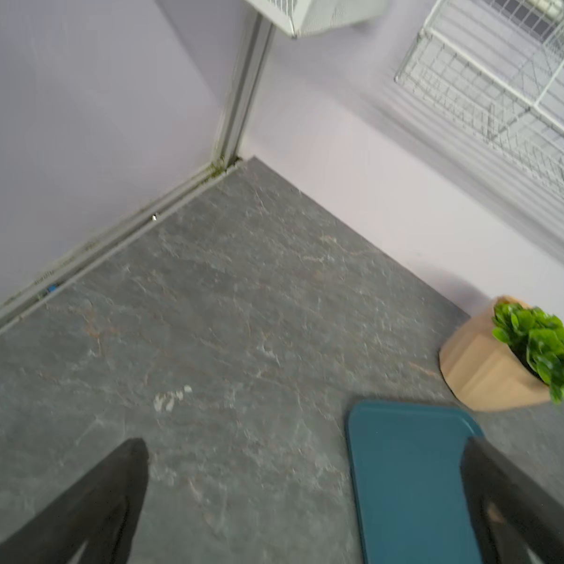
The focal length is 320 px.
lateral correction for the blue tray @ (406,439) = right
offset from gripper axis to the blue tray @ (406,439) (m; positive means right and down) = 0.136, 0.252
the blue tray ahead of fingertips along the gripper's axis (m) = 0.200
